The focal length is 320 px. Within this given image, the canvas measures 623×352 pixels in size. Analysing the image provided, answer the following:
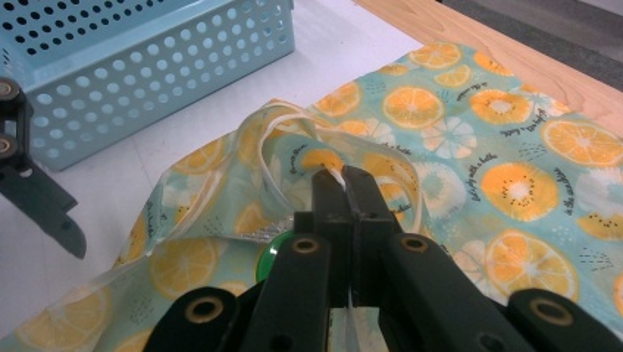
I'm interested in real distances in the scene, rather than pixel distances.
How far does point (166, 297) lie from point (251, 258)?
2.28 inches

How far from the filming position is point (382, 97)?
0.29 meters

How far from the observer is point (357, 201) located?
3.47 inches

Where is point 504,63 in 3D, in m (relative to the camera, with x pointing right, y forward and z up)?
(0.202, 0.331, 0.117)

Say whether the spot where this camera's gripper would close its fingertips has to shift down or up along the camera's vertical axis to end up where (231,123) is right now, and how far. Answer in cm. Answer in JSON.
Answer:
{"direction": "up", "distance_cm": 5.5}

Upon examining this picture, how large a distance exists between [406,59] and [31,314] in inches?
14.46

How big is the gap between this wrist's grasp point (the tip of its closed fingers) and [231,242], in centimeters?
12.7

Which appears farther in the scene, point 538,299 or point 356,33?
point 356,33

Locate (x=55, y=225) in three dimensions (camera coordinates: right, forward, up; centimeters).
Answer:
(-9.6, 11.9, -1.9)

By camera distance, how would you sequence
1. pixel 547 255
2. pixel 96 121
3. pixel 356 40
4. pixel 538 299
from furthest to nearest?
1. pixel 356 40
2. pixel 96 121
3. pixel 547 255
4. pixel 538 299

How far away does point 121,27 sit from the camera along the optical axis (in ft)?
1.34

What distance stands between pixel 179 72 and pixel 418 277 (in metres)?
0.29

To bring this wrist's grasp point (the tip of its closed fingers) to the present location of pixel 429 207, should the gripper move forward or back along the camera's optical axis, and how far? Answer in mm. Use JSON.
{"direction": "forward", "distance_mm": 114}

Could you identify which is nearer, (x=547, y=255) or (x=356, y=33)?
(x=547, y=255)

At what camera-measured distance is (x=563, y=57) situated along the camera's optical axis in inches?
46.46

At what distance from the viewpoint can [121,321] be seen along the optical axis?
19.3cm

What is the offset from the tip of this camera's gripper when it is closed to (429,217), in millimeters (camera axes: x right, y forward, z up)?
(74, 110, -23)

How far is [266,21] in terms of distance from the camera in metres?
0.30

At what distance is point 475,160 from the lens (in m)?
0.24

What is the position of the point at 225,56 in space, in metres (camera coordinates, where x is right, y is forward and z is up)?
(-0.081, 0.304, 0.114)

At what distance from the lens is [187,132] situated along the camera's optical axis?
0.991ft

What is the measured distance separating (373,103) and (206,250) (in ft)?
0.61

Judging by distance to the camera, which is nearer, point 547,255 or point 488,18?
point 547,255

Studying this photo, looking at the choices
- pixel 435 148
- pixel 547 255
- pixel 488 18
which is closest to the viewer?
pixel 547 255

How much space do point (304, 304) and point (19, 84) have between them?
0.44m

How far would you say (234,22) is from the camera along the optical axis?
0.29 m

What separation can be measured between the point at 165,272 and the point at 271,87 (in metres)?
0.20
